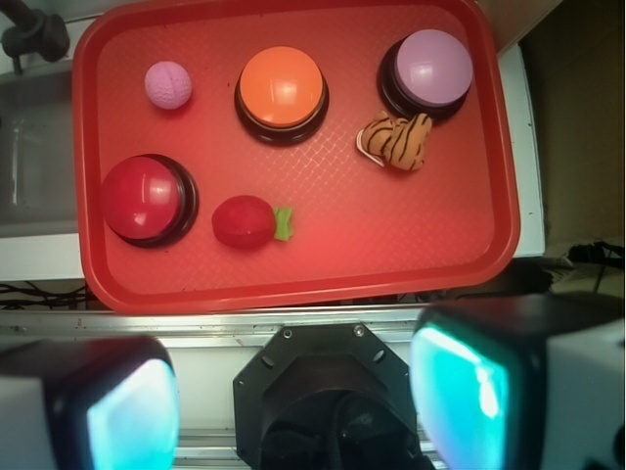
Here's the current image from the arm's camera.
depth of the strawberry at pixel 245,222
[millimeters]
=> about 263 millimeters
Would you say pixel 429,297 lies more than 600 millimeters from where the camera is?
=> no
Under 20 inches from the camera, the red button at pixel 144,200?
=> yes
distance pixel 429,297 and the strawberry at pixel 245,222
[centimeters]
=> about 18.3 centimeters
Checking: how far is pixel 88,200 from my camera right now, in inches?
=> about 11.3 inches
